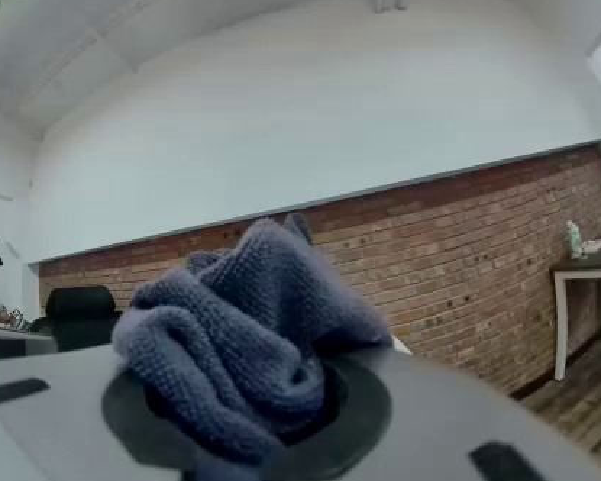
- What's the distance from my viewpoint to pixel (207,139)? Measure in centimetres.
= 114.7
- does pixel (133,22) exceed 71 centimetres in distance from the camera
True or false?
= True.
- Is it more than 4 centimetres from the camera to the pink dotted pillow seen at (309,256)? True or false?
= No pink dotted pillow visible.
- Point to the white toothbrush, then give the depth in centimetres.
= Can't see any white toothbrush.
